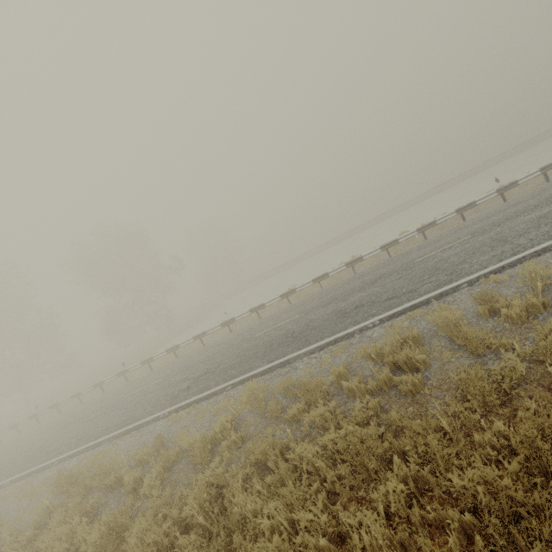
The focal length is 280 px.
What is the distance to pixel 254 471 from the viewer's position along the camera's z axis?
493 cm

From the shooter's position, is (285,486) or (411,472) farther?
(285,486)

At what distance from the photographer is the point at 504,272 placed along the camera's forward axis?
7.09 m

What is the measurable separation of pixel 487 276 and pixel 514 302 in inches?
88.3

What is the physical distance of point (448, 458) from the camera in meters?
3.58

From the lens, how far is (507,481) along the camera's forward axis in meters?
2.47

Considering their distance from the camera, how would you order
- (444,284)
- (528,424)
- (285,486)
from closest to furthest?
1. (528,424)
2. (285,486)
3. (444,284)

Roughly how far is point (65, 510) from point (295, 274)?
31.8 m

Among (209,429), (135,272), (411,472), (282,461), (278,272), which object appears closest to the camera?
(411,472)

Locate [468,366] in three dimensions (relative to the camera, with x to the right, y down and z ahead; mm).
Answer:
(3258, 1538, 4664)

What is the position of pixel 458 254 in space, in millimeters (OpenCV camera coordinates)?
(6176, -715, 9344)

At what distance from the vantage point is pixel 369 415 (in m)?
4.55

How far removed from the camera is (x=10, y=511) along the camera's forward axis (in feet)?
26.9

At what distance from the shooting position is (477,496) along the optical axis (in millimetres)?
2783

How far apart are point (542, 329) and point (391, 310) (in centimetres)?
387

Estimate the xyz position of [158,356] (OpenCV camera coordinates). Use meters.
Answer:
(-7.37, 5.05, 17.28)

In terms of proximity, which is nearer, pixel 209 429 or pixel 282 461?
pixel 282 461

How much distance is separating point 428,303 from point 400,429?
4243 millimetres

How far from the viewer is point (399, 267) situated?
11297 mm

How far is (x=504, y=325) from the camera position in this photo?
204 inches

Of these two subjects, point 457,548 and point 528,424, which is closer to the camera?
point 457,548

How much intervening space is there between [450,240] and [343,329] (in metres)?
6.81
